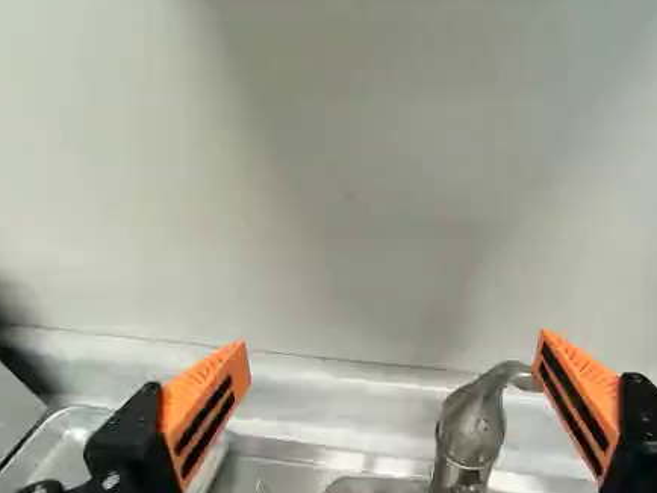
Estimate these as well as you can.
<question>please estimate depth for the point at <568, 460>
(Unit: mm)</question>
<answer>348 millimeters</answer>
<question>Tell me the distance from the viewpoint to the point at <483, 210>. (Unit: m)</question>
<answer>0.256 meters</answer>
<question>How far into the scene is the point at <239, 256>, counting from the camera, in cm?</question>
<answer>34.7 centimeters</answer>
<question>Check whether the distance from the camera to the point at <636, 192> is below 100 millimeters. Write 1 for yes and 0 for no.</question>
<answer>0</answer>
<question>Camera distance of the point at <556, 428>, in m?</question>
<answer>0.335 meters</answer>
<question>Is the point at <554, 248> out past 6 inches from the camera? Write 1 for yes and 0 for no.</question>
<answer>1</answer>
